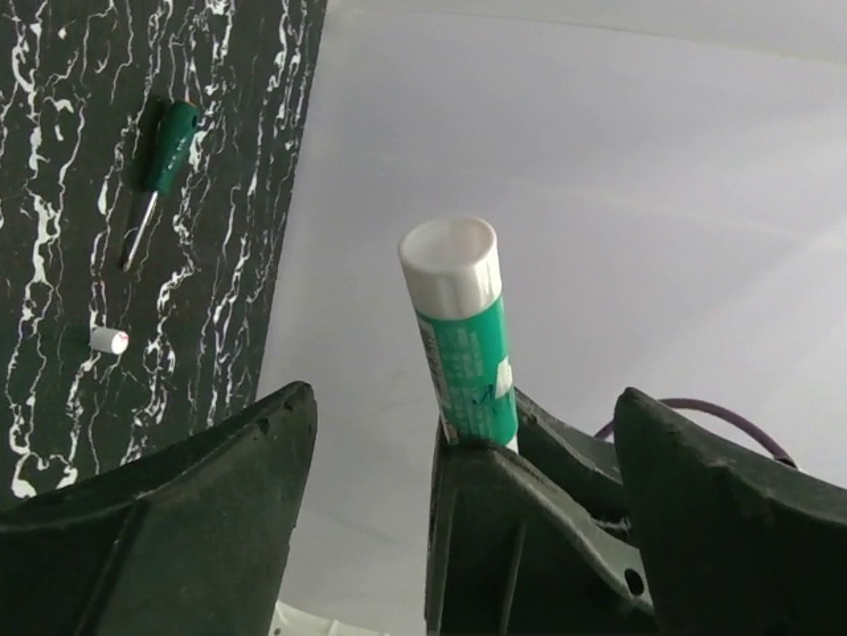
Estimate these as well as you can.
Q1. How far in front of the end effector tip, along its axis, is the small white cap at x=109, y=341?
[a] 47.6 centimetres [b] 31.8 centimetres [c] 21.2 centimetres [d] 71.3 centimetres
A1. c

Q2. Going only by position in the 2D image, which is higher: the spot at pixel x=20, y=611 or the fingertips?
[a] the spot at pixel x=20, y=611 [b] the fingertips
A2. b

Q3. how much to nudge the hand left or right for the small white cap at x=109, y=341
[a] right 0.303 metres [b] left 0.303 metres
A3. b

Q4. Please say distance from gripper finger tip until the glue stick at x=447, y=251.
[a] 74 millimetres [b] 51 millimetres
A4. b

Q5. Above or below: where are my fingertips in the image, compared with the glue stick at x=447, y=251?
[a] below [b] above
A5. a

